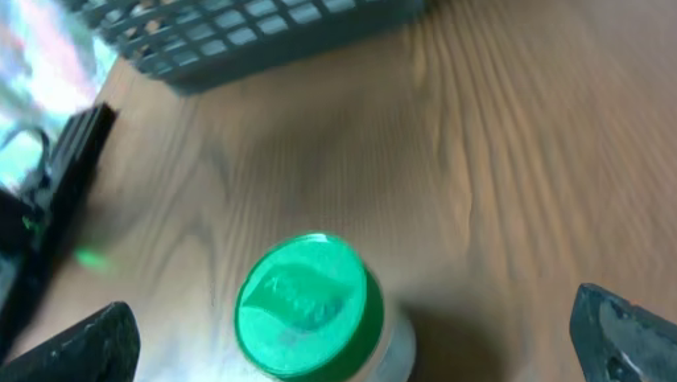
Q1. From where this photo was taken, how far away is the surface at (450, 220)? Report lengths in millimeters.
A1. 277

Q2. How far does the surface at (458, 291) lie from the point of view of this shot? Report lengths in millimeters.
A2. 249

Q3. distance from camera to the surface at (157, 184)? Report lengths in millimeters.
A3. 437

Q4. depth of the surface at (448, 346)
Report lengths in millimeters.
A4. 234

